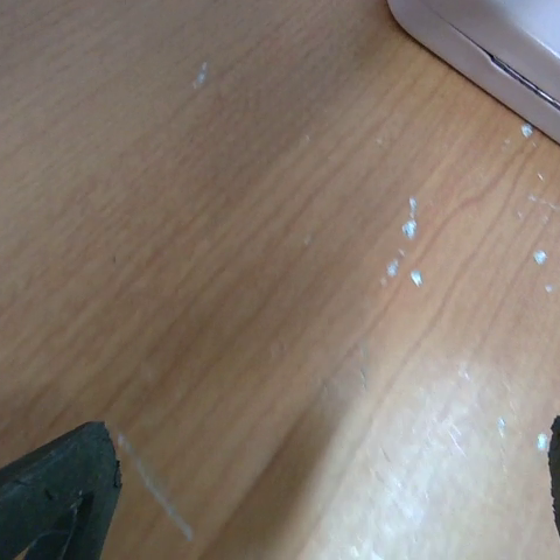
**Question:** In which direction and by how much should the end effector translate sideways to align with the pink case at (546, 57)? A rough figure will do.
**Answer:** right by 76 millimeters

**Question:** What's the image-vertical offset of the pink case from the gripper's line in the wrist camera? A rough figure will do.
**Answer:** up by 76 millimeters

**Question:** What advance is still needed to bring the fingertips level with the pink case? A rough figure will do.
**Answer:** 108 millimeters

